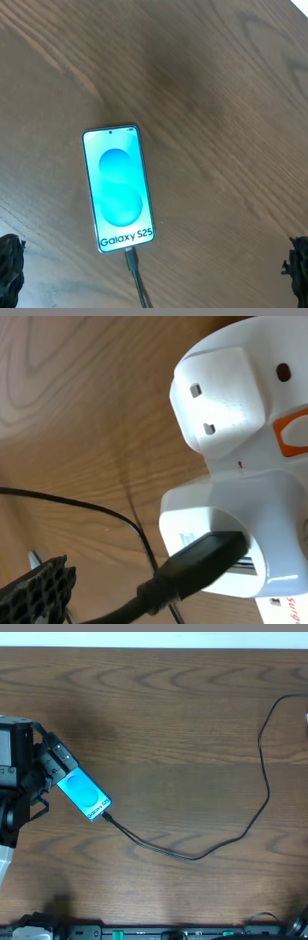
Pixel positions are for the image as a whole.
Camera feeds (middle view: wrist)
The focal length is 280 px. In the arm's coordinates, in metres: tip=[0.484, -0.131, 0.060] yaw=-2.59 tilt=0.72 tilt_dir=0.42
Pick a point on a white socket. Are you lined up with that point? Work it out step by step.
White socket: pixel (268, 427)
Going straight down, the gripper lands at: (285, 502)
Gap right in the picture ≈ 0.002 m
Gap up in the picture ≈ 0.043 m
Picture right, in the arm's axes = (cos(yaw), sin(yaw)) = (cos(-2.59), sin(-2.59)) = (-0.852, -0.524)
Picture up, in the arm's axes = (-sin(yaw), cos(yaw)) = (0.524, -0.852)
Move = gap right * picture right + gap up * picture up = 0.002 * (-0.852, -0.524) + 0.043 * (0.524, -0.852) = (0.021, -0.038) m
Goal = tip + move = (0.484, -0.131) + (0.021, -0.038) = (0.505, -0.169) m
Distance to move = sqrt(0.021^2 + (-0.038)^2) = 0.043 m
Lined up (within 0.02 m)? 0.043 >= 0.02, so no
